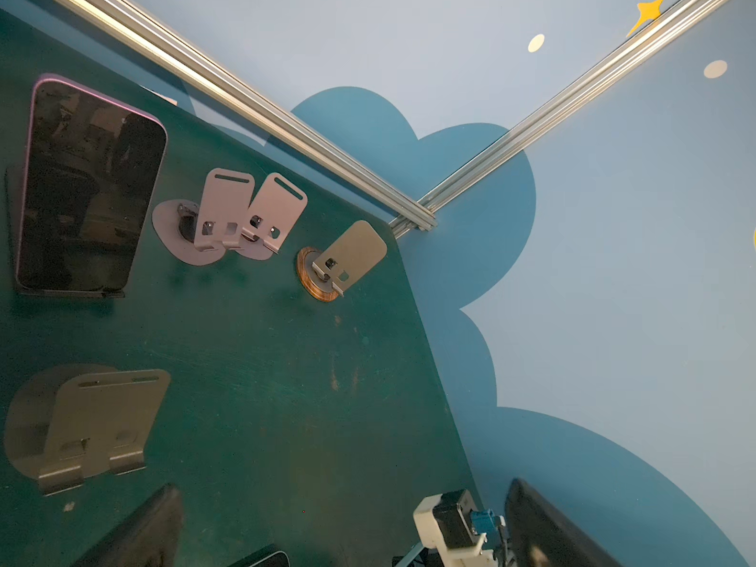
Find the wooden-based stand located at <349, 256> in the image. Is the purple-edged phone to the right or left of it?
left
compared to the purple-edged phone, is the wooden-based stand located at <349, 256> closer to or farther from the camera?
farther
